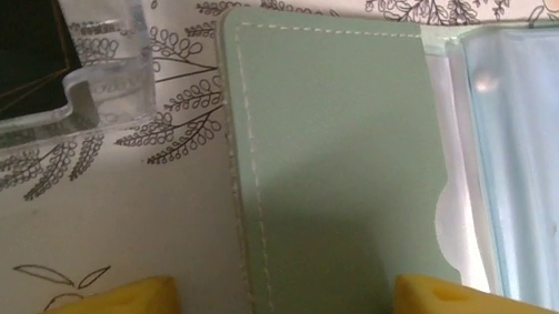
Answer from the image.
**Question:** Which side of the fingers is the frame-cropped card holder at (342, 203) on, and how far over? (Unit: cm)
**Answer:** right by 1.1

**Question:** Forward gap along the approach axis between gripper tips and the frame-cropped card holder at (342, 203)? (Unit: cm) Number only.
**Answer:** 0.5

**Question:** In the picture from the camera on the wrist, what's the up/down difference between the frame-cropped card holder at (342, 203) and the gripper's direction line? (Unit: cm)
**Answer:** up by 2.0

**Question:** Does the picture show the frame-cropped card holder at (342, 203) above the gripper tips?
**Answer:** yes

